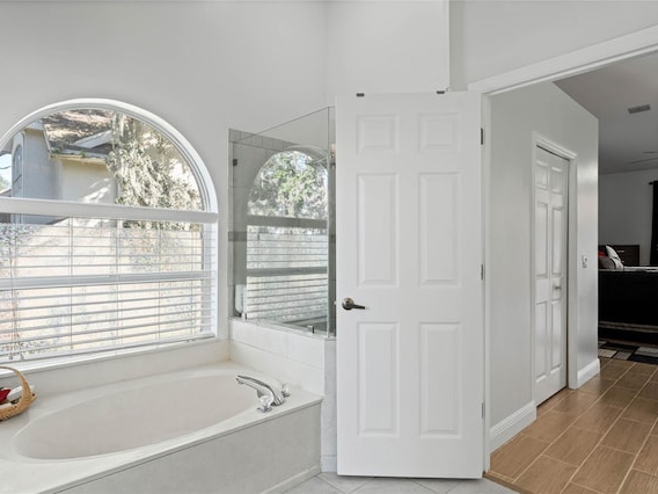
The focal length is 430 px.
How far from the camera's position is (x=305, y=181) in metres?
2.73

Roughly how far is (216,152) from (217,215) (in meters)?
0.44

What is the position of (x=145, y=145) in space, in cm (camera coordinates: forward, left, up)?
(279, 119, 66)

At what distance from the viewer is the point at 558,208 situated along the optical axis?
374 cm

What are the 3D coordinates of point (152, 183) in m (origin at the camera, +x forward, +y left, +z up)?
(2.81, 1.16, 0.41)

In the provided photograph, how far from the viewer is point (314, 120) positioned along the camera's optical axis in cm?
265

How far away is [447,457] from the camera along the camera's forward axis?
2291 millimetres

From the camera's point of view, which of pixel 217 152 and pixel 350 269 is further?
pixel 217 152

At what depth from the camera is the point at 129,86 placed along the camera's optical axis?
2585 millimetres

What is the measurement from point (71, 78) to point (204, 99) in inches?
32.2

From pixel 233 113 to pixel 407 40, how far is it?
4.49ft

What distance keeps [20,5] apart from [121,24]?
0.49m

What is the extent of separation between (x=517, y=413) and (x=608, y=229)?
8260mm

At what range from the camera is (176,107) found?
2.81 meters

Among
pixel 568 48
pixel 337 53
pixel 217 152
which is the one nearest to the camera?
pixel 568 48

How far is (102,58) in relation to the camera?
2.47m

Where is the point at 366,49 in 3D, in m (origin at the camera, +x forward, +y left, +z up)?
(3.38, -0.30, 1.55)

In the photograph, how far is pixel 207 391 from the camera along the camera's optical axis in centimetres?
272

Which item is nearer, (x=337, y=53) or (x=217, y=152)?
(x=217, y=152)

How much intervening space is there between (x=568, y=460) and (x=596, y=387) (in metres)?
1.58

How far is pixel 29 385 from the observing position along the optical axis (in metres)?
2.22

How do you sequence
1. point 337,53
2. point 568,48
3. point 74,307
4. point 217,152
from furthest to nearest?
point 337,53, point 217,152, point 74,307, point 568,48

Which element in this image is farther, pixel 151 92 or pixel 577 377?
pixel 577 377
